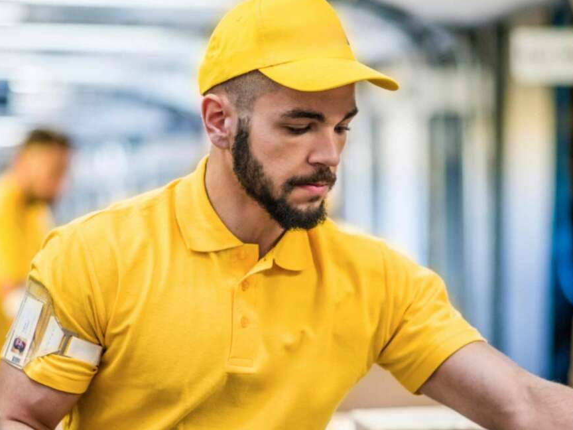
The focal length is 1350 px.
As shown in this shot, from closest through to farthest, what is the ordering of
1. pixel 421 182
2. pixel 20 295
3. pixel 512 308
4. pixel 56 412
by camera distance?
pixel 56 412 < pixel 20 295 < pixel 512 308 < pixel 421 182

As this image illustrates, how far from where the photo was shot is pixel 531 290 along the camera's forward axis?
26.2 feet

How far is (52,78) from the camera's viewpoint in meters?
13.1

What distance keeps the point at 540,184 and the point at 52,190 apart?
3.66 metres

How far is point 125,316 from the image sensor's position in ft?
5.88

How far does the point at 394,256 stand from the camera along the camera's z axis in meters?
2.01

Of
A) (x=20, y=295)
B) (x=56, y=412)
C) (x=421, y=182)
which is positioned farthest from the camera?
(x=421, y=182)

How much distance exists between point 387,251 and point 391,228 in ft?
28.7

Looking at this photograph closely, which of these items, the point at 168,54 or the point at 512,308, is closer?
the point at 512,308

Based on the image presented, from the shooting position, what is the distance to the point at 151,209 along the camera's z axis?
6.35 feet

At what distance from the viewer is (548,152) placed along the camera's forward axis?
761 cm

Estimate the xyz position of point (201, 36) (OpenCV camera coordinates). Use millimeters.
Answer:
(-628, -1327, 10045)

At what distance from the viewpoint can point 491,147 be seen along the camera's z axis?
27.1ft

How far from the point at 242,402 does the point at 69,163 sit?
3248 mm

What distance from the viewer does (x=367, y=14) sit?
8441 millimetres

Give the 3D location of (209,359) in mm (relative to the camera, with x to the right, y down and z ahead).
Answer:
(-103, 194, 1812)

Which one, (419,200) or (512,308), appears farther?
(419,200)

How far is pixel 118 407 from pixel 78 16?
24.7 feet

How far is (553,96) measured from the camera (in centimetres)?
759

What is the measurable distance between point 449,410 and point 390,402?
0.79 meters

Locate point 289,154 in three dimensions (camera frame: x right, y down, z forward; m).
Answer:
(0.00, -0.08, 1.82)

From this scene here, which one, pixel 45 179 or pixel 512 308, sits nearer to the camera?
pixel 45 179

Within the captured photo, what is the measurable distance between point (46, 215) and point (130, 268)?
11.7 feet
